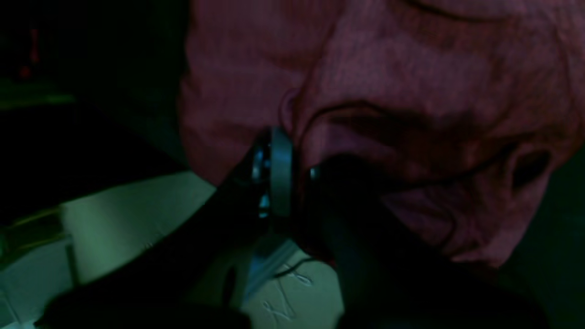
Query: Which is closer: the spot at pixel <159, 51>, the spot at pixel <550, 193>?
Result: The spot at pixel <550, 193>
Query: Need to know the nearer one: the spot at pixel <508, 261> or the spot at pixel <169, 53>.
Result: The spot at pixel <508, 261>
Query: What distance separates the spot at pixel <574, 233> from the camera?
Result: Roughly 0.124 m
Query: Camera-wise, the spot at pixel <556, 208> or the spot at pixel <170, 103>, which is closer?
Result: The spot at pixel <556, 208>
